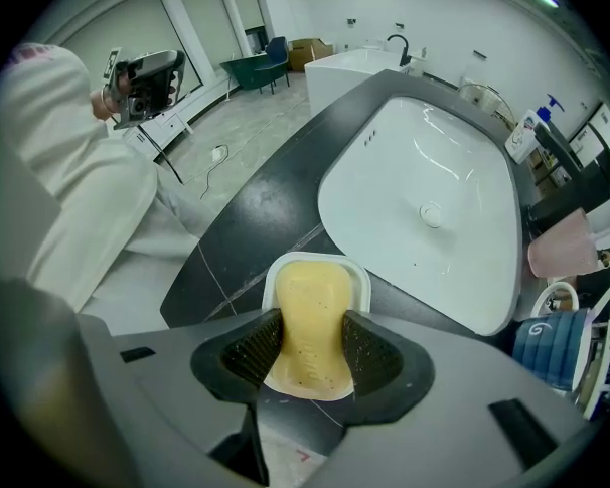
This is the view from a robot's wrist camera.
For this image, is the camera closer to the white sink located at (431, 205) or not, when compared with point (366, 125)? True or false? True.
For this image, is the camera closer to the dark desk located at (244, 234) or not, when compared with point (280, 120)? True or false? True.
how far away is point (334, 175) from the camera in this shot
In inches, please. Around 6.2 inches.
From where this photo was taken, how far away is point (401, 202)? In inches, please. Around 5.6 inches.
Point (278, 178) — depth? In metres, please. Around 0.170 metres.
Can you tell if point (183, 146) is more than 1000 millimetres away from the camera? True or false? True.
